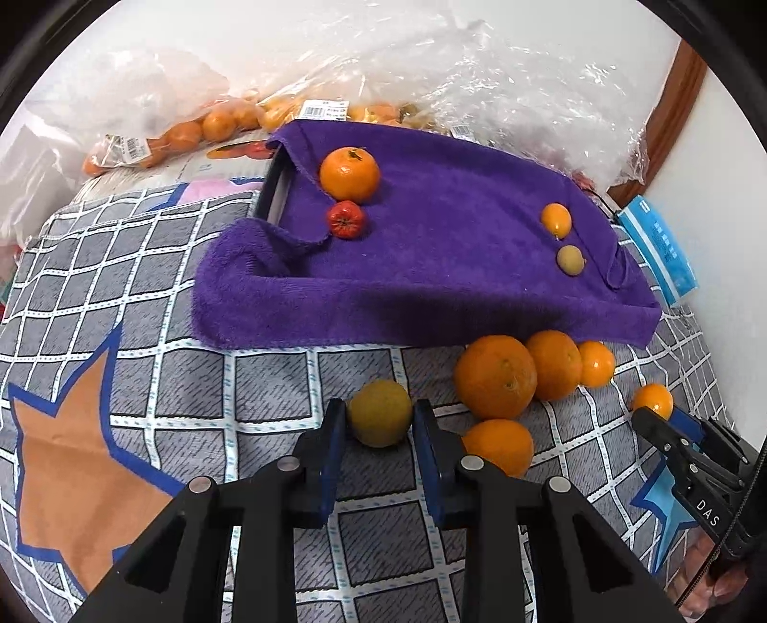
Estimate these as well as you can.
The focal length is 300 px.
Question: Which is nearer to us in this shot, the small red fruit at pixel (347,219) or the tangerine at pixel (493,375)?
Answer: The tangerine.

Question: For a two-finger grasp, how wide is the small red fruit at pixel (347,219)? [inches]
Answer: 0.9 in.

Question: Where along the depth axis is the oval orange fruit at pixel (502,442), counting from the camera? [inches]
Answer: 4.3 in.

